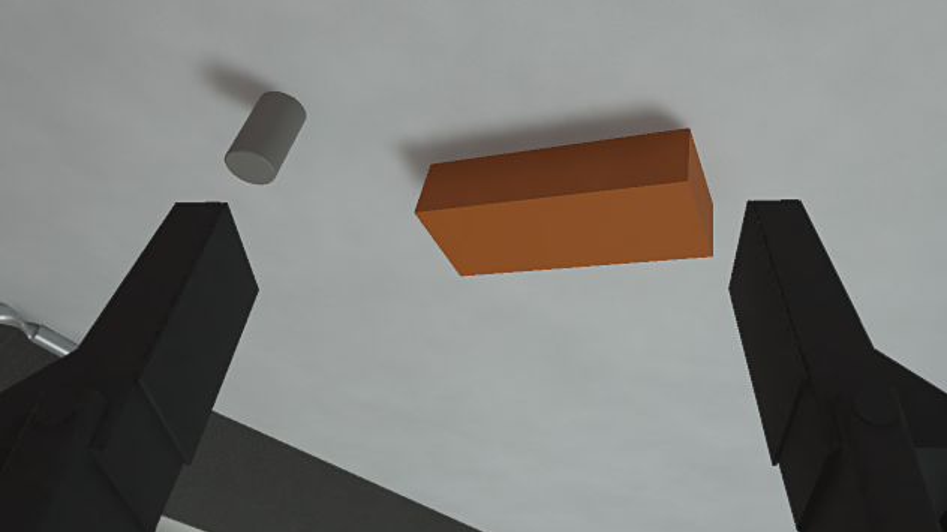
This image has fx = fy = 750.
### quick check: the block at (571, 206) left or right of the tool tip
Right.

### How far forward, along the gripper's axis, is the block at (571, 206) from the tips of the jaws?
About 0.088 m.

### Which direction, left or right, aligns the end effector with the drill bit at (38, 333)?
Left.

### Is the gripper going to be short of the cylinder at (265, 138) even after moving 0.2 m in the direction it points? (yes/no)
No.

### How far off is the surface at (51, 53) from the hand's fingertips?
About 0.213 m.

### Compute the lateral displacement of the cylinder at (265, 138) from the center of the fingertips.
0.080 m left.

